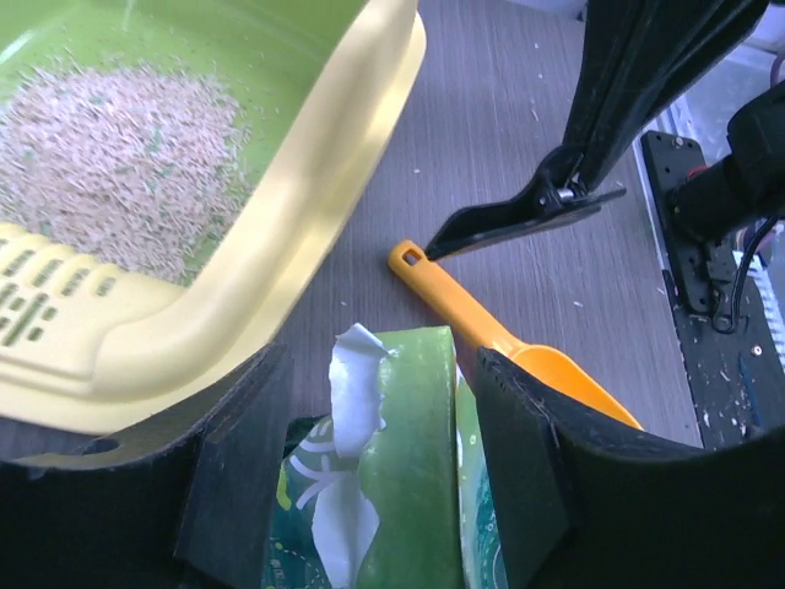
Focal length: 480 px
Taken left-right from the claw, the litter box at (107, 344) is located 4 inches left.
Along where the gripper points, the separation between its tips and the orange scoop is 6 inches.
To line up with the orange scoop, the gripper must shift right.
In the gripper's forward direction, the gap from the tips to the litter box measures 1 inch.
